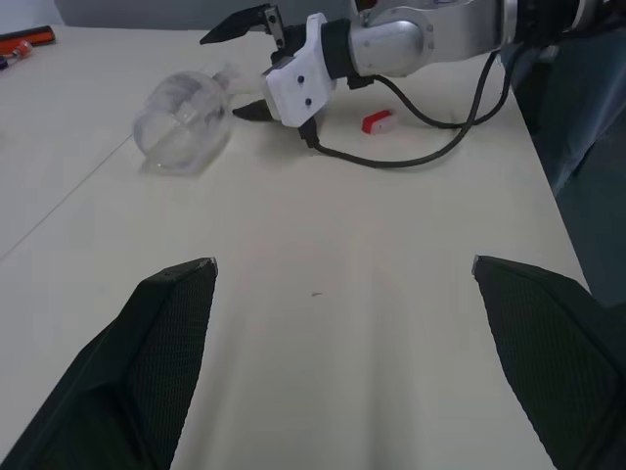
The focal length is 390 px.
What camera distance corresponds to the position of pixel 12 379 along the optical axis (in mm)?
192

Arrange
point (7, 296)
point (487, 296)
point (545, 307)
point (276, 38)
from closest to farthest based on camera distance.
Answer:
1. point (545, 307)
2. point (487, 296)
3. point (7, 296)
4. point (276, 38)

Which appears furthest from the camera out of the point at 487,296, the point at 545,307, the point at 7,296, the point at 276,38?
the point at 276,38

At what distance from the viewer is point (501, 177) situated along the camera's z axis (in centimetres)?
31.3

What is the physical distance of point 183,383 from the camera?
3.07 inches

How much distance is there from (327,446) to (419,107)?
340 millimetres

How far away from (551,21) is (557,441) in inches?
12.18

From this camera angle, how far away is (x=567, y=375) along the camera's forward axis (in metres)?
0.066

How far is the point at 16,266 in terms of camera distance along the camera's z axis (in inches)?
9.97

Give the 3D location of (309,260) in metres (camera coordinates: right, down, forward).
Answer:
(-0.004, 0.016, 0.250)

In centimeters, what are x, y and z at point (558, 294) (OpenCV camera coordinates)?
(4.5, 1.1, 7.1)

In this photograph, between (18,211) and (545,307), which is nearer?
(545,307)

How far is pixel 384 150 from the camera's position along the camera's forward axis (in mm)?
342

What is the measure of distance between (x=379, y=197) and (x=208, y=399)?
0.185 m

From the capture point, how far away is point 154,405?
0.214 ft

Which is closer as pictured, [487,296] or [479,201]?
[487,296]

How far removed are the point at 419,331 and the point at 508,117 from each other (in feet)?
0.908

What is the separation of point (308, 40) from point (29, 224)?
257 millimetres

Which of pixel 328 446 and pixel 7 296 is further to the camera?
pixel 7 296

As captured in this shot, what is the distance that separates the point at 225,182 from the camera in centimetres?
31.7

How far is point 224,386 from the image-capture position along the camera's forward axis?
7.44 inches

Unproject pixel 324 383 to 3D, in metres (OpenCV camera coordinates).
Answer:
(0.004, 0.073, 0.190)

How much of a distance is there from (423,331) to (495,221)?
11.4 cm
